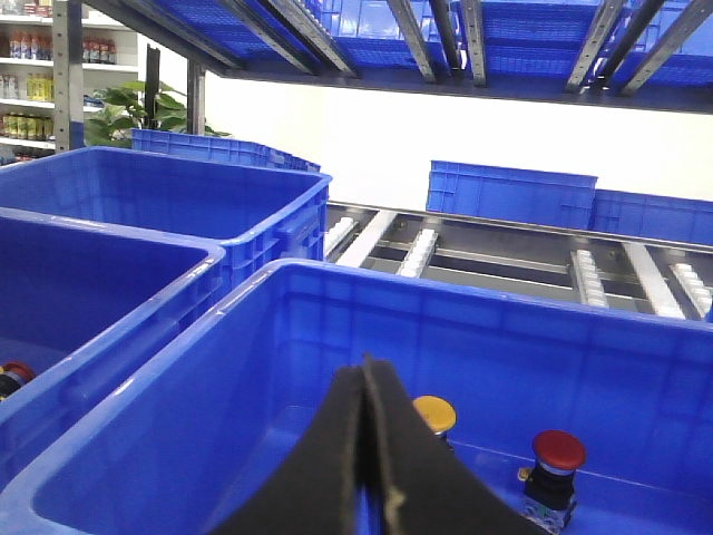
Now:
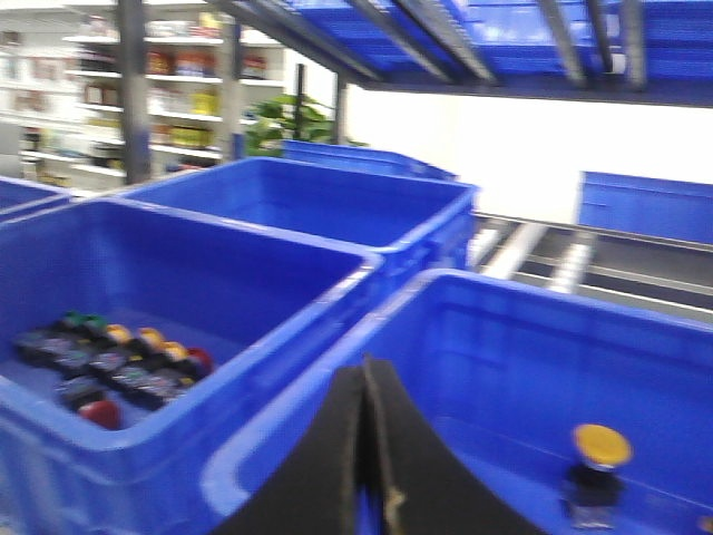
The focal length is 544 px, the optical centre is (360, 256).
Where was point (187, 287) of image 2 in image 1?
[9, 293]
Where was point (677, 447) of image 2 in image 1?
[501, 409]
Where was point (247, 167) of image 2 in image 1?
[83, 158]
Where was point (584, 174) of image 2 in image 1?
[433, 163]
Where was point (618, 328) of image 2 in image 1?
[446, 305]
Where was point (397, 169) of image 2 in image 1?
[255, 160]
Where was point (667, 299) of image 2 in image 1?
[502, 275]
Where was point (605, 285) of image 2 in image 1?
[451, 266]
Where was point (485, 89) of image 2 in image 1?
[342, 81]
